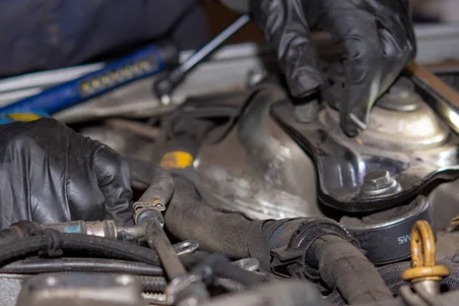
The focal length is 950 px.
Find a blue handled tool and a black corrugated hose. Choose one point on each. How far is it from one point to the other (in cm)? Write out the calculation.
Blue handled tool: at (86, 85), depth ≈ 83.9 cm
Black corrugated hose: at (278, 245), depth ≈ 56.9 cm
Gap across the image ≈ 18.5 cm
Depth gap = 83.9 - 56.9 = 27.0 cm
Straight-line distance = √(gap across the image² + depth gap²) = √(18.5² + 27.0²) = 32.7 cm
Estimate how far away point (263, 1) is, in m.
0.752
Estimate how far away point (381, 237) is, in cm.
60.9
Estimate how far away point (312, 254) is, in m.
0.548
